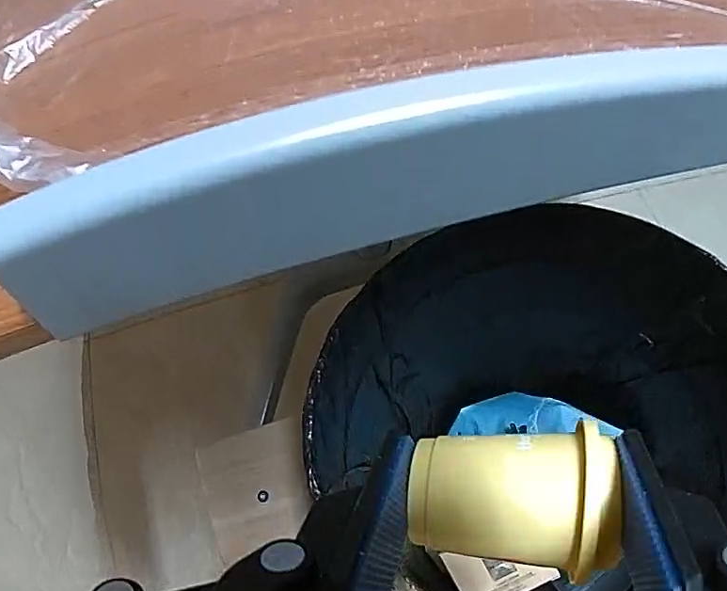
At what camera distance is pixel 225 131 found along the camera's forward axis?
0.345 feet

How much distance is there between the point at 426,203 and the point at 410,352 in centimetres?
19.1

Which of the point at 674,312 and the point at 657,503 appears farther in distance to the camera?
the point at 674,312

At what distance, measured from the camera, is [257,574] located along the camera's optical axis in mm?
77

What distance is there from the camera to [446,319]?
1.018 feet

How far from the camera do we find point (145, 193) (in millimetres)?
103

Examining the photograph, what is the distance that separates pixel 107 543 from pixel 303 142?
92.0cm

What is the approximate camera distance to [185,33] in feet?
0.52

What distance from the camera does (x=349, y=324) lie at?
0.26m

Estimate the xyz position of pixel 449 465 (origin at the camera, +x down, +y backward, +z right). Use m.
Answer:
(0.033, -0.110, 0.016)

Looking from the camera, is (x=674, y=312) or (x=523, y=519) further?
(x=674, y=312)

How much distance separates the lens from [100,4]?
0.18 metres

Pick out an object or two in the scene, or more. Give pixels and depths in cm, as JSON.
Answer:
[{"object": "bin", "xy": [422, 301], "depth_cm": 29.4}, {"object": "yellow bottle", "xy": [516, 499], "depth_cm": 10.2}]

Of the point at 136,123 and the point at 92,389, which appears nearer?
the point at 136,123

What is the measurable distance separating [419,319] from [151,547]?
2.390 feet

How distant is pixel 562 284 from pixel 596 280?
0.02 meters

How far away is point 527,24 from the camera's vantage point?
149 mm

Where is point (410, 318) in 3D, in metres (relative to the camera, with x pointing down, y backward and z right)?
(0.012, -0.295, 0.024)
